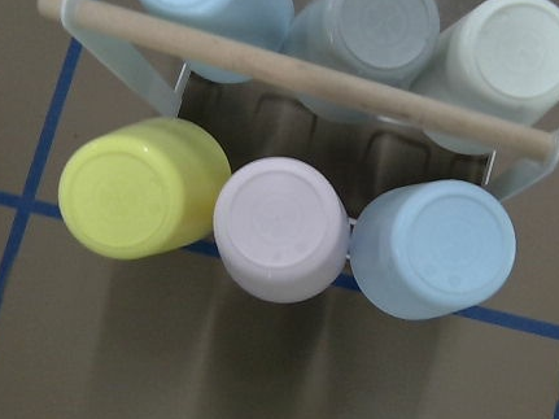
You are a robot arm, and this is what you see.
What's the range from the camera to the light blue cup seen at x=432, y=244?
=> It's about 26.3 centimetres away.
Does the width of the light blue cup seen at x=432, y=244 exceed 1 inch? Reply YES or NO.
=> YES
